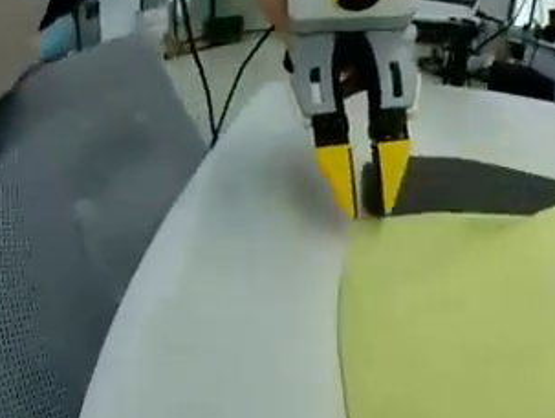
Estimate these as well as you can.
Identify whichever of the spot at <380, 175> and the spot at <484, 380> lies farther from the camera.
spot at <380, 175>

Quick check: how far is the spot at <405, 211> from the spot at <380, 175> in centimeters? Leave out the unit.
4.4

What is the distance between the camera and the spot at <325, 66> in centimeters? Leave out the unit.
24.6

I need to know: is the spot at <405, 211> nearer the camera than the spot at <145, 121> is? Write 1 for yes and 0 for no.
1

